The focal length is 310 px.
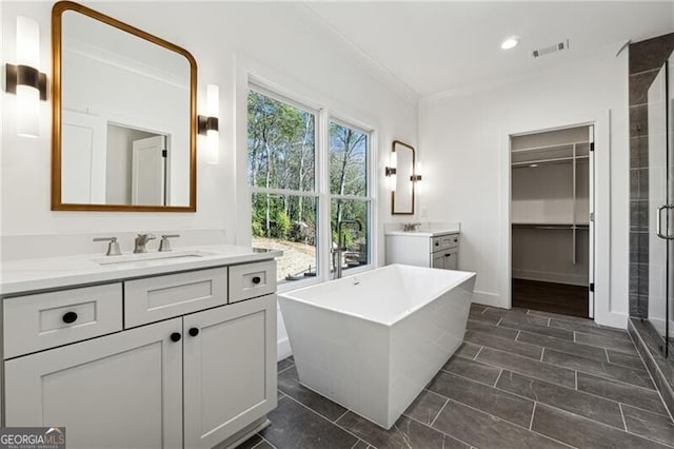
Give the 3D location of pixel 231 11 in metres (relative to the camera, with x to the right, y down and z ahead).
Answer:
(-0.70, -1.42, 2.04)

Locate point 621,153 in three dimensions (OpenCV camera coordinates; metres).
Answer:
(2.76, -0.69, 2.97)

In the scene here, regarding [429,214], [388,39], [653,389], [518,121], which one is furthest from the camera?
[429,214]

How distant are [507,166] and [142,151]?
365 cm

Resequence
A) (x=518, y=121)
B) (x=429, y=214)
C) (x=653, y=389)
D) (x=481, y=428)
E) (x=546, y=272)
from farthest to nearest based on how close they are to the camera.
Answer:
(x=546, y=272), (x=429, y=214), (x=518, y=121), (x=653, y=389), (x=481, y=428)

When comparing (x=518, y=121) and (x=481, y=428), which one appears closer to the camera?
(x=481, y=428)

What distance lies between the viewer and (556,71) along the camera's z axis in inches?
132

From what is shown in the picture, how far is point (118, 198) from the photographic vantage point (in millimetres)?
1541

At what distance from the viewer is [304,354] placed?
191 centimetres

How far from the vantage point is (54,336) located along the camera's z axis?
932 millimetres

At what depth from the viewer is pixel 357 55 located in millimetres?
3059

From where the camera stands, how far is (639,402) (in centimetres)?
183

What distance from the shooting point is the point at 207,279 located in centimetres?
132

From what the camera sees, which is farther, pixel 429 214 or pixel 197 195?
pixel 429 214

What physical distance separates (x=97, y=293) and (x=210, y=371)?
563 millimetres

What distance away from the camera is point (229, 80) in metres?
2.02

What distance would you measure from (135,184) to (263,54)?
4.37 ft

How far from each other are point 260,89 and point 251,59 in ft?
0.74

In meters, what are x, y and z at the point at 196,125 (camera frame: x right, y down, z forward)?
(-0.84, -0.59, 1.83)

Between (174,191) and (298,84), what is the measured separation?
4.44ft

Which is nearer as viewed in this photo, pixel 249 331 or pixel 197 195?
pixel 249 331

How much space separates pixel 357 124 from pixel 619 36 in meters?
2.49

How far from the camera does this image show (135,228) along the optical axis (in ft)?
5.22
